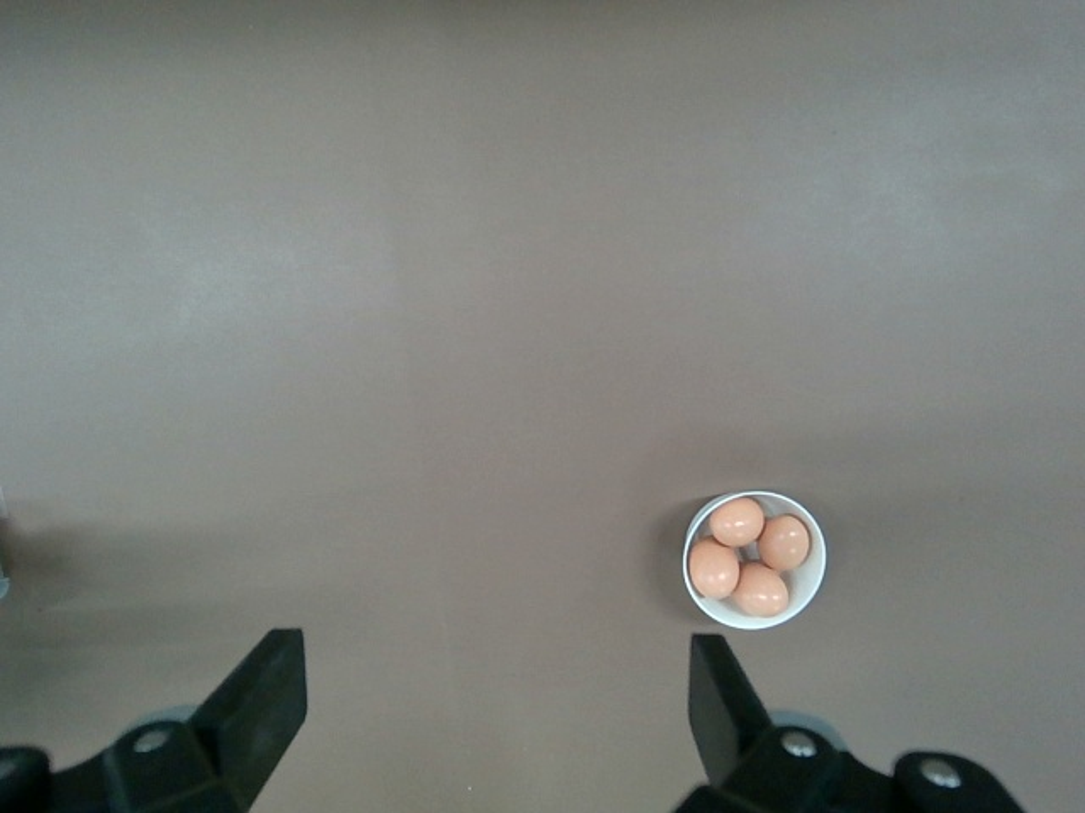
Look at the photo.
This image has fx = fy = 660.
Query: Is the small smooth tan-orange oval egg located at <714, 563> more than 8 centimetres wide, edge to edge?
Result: No
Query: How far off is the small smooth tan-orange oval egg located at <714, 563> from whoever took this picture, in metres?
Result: 0.537 metres or so.
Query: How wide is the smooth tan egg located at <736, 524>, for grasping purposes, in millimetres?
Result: Roughly 46 millimetres.
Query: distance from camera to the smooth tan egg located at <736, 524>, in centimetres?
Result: Somewhere near 53.4 centimetres.
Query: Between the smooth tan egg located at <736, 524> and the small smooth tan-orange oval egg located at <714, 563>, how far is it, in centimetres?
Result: I'd say 3.7 centimetres.
